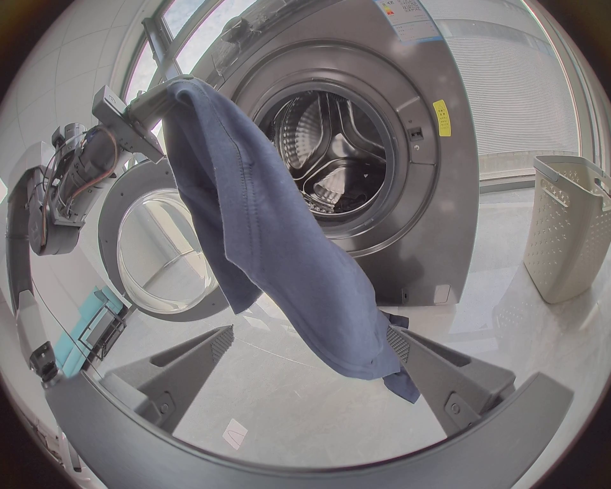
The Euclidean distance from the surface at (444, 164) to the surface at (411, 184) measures 2.6 inches.
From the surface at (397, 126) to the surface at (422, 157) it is 2.5 inches.
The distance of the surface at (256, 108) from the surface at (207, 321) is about 39.0 inches.
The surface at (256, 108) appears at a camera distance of 10.3 inches.
